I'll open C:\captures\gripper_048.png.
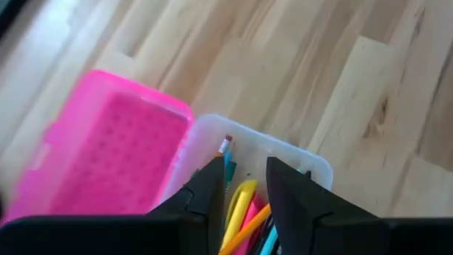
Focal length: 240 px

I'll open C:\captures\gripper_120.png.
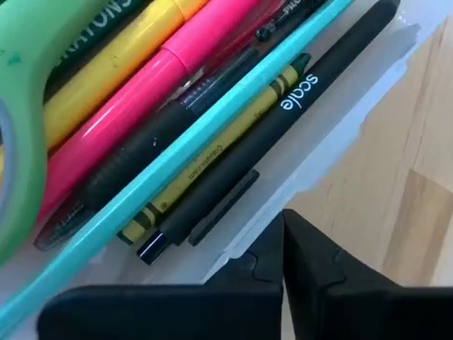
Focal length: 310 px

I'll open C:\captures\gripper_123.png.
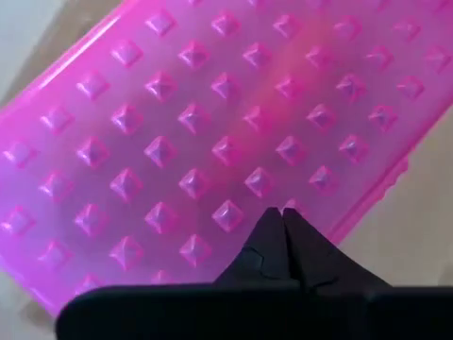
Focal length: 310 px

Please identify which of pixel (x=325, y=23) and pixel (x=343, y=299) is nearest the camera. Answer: pixel (x=343, y=299)
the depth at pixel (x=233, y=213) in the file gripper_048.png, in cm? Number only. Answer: 23.0
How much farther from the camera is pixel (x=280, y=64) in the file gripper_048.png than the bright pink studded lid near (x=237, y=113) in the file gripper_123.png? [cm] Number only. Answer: 15.0
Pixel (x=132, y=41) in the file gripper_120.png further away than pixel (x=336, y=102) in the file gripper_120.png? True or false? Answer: False.
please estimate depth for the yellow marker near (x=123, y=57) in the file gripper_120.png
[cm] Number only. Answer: 9.0
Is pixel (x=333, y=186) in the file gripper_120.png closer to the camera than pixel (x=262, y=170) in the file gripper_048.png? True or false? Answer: True.
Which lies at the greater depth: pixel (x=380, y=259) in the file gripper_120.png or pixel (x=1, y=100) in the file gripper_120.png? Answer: pixel (x=380, y=259) in the file gripper_120.png
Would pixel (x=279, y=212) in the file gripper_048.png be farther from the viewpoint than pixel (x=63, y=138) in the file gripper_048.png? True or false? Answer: False.
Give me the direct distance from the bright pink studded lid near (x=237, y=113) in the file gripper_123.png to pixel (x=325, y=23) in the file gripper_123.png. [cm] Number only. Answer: 5.1
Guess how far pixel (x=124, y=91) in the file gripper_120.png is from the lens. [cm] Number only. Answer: 9.0
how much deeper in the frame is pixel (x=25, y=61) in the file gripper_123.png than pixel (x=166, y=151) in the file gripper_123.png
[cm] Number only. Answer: 7.0
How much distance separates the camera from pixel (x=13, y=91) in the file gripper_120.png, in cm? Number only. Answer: 8.0
